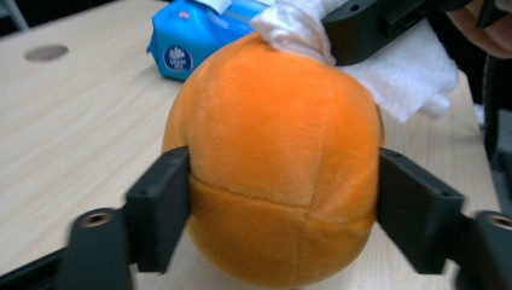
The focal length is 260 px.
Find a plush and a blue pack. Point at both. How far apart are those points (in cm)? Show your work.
Plush: at (274, 120), depth ≈ 7.4 cm
Blue pack: at (192, 32), depth ≈ 26.4 cm
Difference across the image ≈ 12.8 cm
Depth difference = 26.4 - 7.4 = 19.0 cm
Total distance = √(difference across the image² + depth difference²) = √(12.8² + 19.0²) = 22.9 cm
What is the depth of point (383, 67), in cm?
10.3
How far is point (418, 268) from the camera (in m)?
0.07
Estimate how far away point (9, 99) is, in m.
0.27
